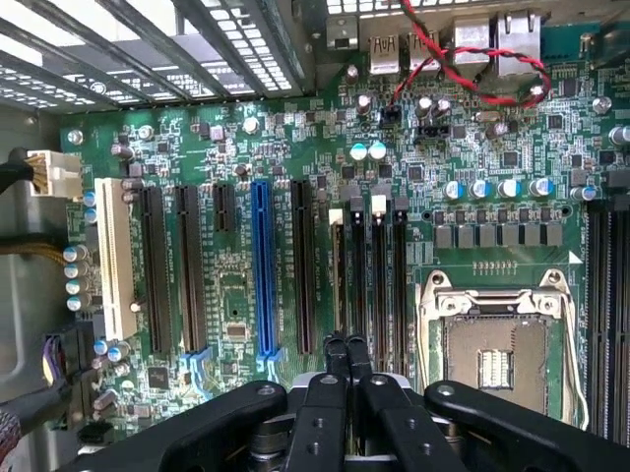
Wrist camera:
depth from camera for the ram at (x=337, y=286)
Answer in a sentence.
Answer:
The picture puts the ram at (x=337, y=286) at a depth of 19.2 centimetres.
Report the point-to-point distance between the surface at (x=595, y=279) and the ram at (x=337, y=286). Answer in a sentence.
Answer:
Between the surface at (x=595, y=279) and the ram at (x=337, y=286), the distance is 12.3 centimetres.
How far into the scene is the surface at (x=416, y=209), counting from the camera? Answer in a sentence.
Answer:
The camera sees the surface at (x=416, y=209) at a depth of 19.5 centimetres.
